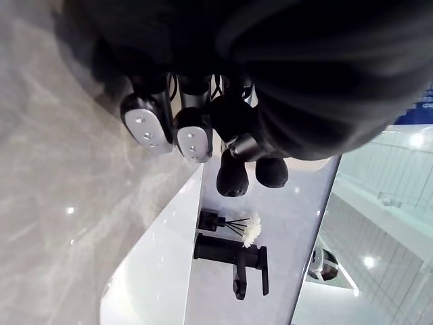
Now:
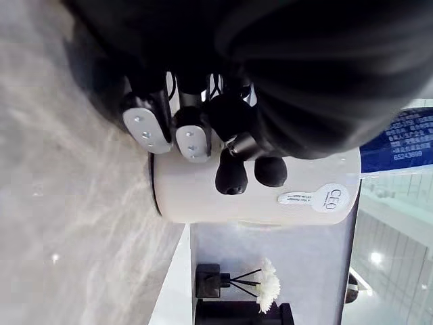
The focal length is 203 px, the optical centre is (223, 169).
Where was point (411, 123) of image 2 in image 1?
hidden
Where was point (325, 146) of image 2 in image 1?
on the gripper
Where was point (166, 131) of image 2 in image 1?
on the gripper
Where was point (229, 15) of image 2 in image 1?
on the gripper
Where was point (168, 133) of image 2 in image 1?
on the gripper
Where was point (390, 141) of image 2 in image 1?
hidden
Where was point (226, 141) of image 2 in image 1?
on the gripper
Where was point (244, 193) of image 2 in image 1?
hidden
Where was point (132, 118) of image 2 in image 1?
on the gripper
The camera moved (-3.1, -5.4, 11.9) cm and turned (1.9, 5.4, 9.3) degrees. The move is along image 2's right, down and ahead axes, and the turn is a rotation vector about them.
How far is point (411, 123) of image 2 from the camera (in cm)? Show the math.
Match in image 1: hidden, so can't triangulate
Depth: about 12.4 cm
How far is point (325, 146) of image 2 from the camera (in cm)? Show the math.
Match in image 1: it moves with the camera, so can't triangulate
Depth: about 5.8 cm
